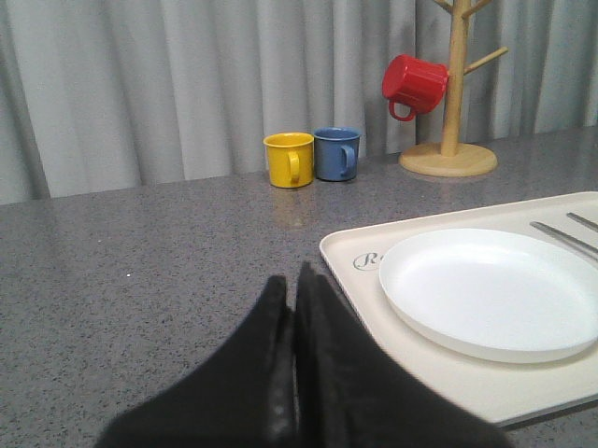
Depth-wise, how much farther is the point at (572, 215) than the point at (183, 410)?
18.9 inches farther.
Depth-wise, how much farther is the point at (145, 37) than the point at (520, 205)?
4.4 inches farther.
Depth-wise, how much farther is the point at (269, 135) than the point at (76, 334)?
14.3 inches farther.
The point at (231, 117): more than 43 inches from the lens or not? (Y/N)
N
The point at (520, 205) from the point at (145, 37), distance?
Around 22.0 inches, point to point.
